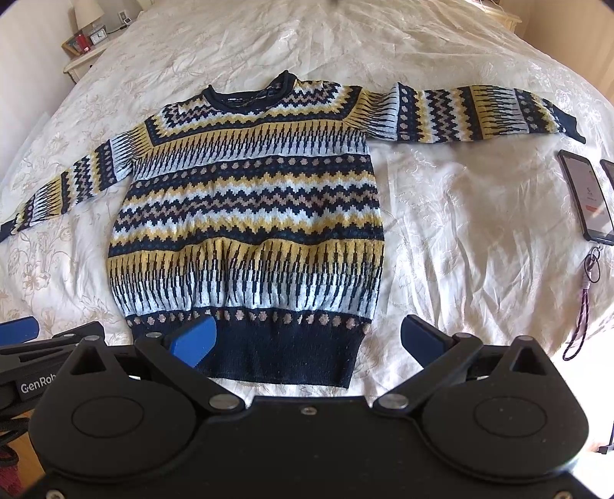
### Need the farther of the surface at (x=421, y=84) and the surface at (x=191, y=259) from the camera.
the surface at (x=421, y=84)

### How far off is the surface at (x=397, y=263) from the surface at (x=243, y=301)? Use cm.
about 18.3 cm

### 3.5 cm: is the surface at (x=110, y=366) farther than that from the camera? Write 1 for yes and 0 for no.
1

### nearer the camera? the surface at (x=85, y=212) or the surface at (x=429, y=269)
the surface at (x=429, y=269)

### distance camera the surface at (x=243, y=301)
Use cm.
about 31.7 cm

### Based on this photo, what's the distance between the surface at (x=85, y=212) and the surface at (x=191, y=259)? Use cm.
about 27.1 cm

